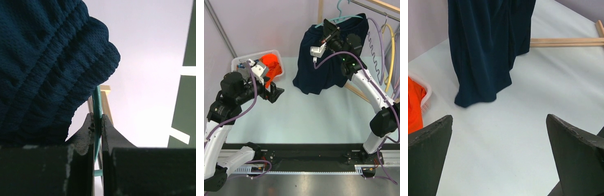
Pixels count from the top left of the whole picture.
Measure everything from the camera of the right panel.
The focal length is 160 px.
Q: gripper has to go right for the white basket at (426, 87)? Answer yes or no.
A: no
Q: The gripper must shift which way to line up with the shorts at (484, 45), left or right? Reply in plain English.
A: Relative to my fingers, the shorts at (484, 45) is on my left.
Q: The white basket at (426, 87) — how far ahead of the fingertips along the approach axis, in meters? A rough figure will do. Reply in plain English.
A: The axial distance from the jaws to the white basket at (426, 87) is 0.25m.
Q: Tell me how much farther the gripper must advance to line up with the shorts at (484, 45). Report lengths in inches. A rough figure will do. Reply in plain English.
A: The shorts at (484, 45) lies ahead of the gripper tips, along the gripper axis, by 13in.
